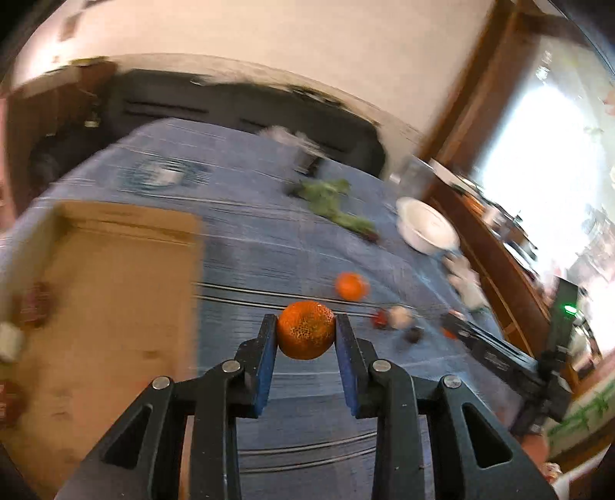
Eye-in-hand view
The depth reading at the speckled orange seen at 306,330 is 4.2 in.
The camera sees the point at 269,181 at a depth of 16.7 in.
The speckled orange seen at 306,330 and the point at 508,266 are 32.0 in apart.
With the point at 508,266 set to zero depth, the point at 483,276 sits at 4.1 in.
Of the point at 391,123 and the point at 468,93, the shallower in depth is the point at 468,93.
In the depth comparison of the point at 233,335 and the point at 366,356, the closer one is the point at 366,356.
